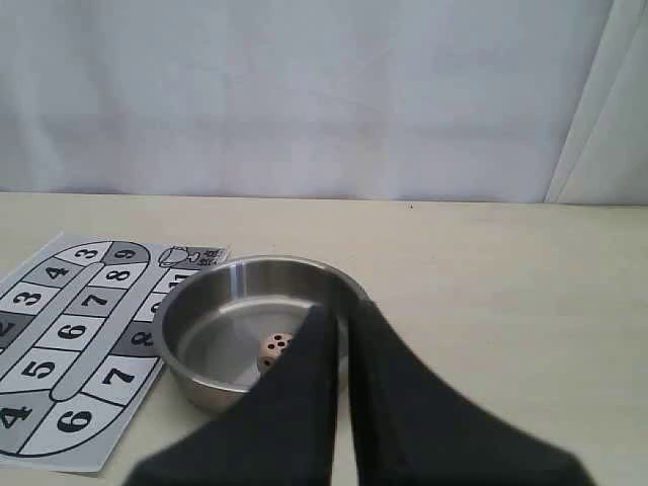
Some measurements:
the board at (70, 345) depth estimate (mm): 437
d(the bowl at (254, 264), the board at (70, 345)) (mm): 173
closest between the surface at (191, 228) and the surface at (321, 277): surface at (321, 277)
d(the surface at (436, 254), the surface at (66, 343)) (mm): 398
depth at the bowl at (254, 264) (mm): 484
